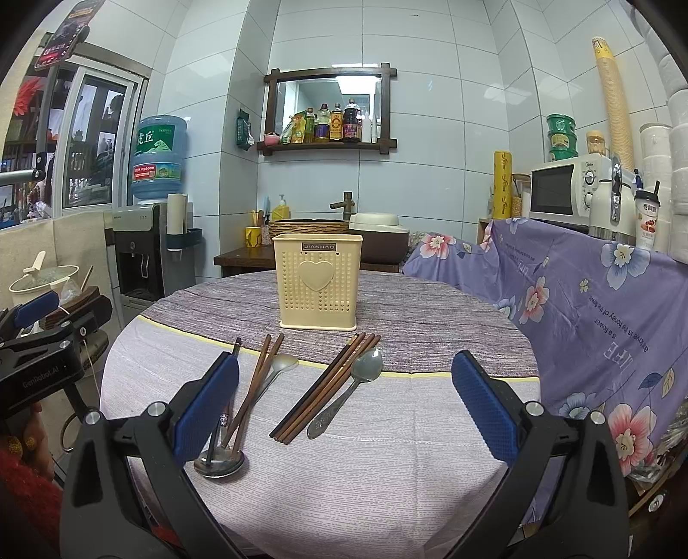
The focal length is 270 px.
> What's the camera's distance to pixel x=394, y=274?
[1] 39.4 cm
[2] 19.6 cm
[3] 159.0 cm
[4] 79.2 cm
4
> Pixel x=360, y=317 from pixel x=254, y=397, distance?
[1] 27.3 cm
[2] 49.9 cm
1
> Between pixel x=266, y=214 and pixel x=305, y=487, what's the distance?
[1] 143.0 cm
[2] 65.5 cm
1
